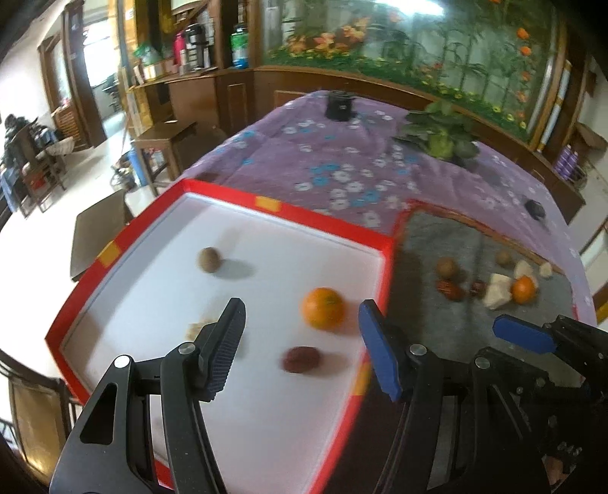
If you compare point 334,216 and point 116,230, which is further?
point 116,230

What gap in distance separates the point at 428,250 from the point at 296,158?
0.771 ft

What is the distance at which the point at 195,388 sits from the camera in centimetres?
6.0

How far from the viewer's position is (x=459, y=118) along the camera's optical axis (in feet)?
1.02

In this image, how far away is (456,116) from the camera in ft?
1.04

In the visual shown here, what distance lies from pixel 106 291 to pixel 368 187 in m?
0.35

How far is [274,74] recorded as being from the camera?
42.91 inches

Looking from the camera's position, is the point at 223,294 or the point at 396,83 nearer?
the point at 223,294

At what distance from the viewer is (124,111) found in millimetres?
1335

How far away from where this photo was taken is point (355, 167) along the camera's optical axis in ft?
1.12

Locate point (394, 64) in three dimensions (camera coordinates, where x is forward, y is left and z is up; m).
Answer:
(0.923, -0.518, 1.019)

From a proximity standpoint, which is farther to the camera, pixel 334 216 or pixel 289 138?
pixel 289 138

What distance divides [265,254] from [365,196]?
0.16m

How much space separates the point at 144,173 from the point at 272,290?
62.64 inches

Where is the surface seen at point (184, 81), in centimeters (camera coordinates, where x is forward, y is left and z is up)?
(107.1, 74.2, 106.0)

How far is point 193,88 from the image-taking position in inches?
43.64

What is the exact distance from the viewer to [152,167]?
1496 mm

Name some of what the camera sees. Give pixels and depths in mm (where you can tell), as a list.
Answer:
- pale chunk (196, 330)
- grey mat (429, 236): 249 mm
- brown round fruit (209, 259): 193 mm
- red-rimmed white tray (331, 224): 233 mm
- orange (323, 308): 163 mm
- dark red date (300, 359): 147 mm
